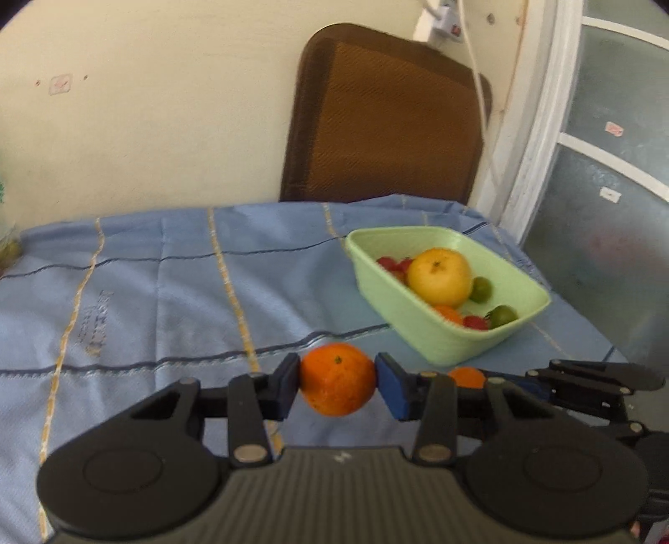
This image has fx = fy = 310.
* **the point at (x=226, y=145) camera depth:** 36.0 centimetres
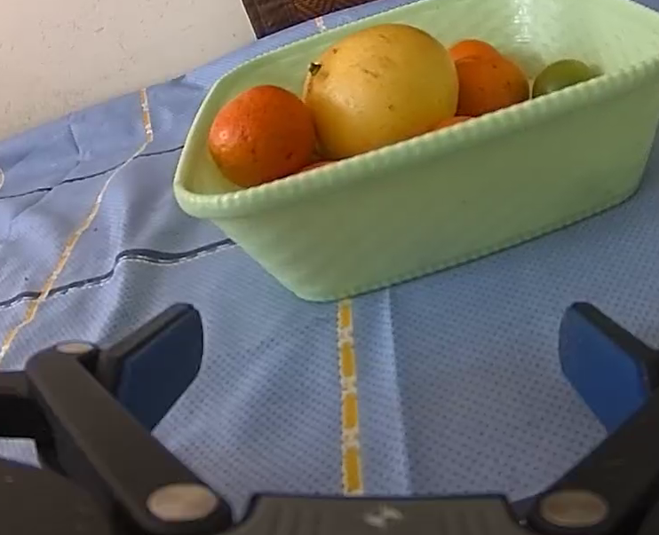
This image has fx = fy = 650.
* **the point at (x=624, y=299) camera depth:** 17.6 centimetres
